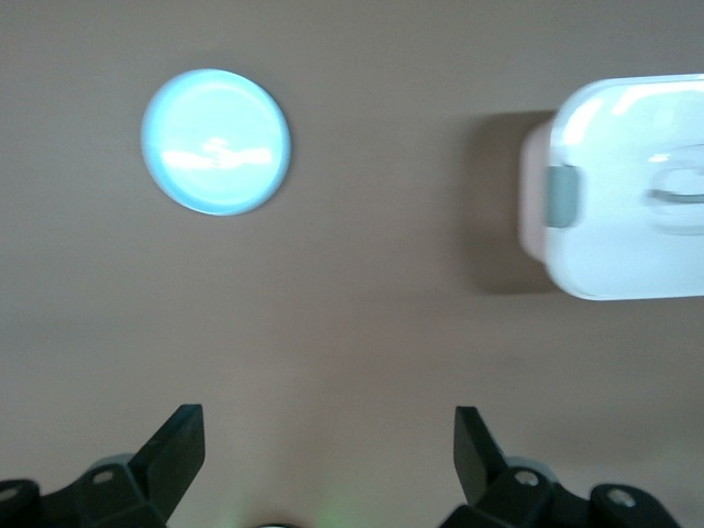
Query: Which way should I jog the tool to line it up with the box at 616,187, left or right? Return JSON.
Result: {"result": "right"}
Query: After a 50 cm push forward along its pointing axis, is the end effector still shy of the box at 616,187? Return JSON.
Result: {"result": false}
